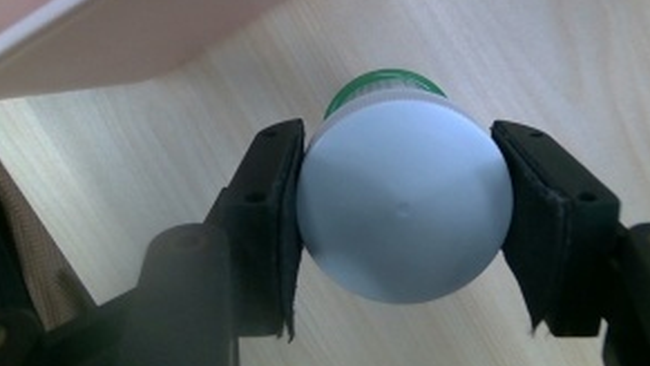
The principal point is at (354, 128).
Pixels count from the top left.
Input: The camera defines the axes x right, y down, z forward. What's the position of the small white-lidded jar relative to it in inches?
Output: (0.3, 0.4, 3.1)
